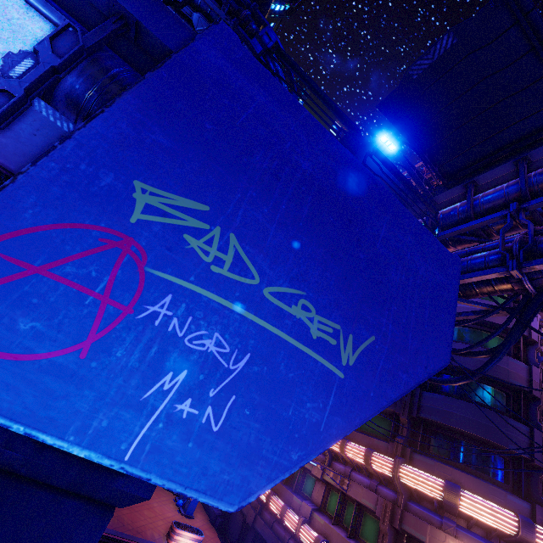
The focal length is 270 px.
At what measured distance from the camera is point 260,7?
5297 centimetres

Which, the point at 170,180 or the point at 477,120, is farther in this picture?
the point at 477,120

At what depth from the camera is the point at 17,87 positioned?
287 cm

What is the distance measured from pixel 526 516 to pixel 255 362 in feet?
50.9

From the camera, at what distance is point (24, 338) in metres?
2.54

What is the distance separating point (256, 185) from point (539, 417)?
17.7 m

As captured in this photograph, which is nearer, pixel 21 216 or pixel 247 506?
pixel 21 216

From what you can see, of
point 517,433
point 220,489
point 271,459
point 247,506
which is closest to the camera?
point 220,489

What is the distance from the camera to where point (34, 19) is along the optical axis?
3.06 m

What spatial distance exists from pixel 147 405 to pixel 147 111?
3678 millimetres

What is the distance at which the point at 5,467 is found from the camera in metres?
4.39

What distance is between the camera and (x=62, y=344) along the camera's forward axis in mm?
2662

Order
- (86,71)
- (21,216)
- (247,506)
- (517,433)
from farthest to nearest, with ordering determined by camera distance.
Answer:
1. (247,506)
2. (517,433)
3. (86,71)
4. (21,216)

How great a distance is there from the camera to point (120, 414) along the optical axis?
2.76 meters

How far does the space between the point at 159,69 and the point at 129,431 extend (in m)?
4.67

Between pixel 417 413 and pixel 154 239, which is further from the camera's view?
pixel 417 413

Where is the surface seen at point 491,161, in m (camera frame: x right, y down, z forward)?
(7.64, -3.81, 9.42)

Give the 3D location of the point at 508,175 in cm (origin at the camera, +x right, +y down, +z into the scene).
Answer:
(823, -334, 942)

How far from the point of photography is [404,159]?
35.8ft

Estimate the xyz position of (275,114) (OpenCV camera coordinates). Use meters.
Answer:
(0.07, -2.78, 4.82)

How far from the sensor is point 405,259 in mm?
5688

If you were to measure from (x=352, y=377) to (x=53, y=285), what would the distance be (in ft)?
13.5

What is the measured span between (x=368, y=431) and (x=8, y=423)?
18.4 m
